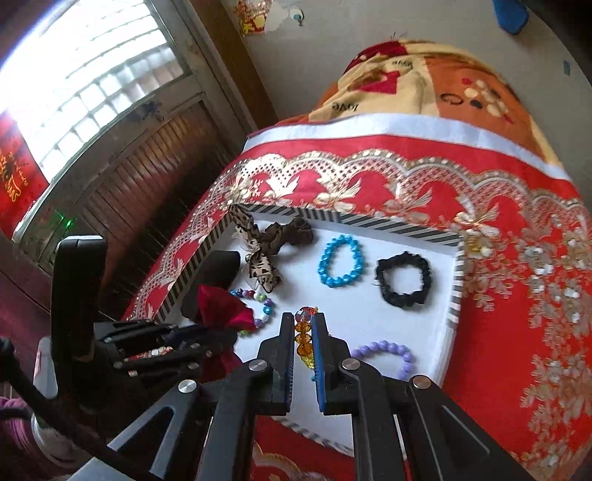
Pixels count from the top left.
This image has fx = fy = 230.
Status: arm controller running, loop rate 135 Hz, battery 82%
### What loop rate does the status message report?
The reported loop rate is 135 Hz.

### Length of the straight line joining the spot at <466, 309> and the blanket at <425, 89>? [millimetres] Return JSON.
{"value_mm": 415}

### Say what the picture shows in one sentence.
A black gripper reaches over a white tray of bracelets and hair ties that sits on a red embroidered cloth.

### If I'm looking through this camera, how far away is the blanket at <425, 89>? [millimetres] Return JSON.
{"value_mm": 300}

### Quick one: depth of the spot at <112, 172>? [millimetres] Return JSON.
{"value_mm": 368}

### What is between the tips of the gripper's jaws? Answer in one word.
Beads

### Depth ordering question: the spot at <231, 281> in front of the spot at <461, 327> relative to the camera? Return JSON.
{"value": false}

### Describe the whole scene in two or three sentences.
A white tray with a striped rim lies on a red cloth decorated with gold embroidery, holding blue, black, purple and multicoloured bracelets along with fabric hair ties. A two-jawed black gripper extends in from the bottom and has some amber-coloured beads at its tips. Behind the tray are an orange and yellow patterned fabric, a pale wall and a bright window with a grid.

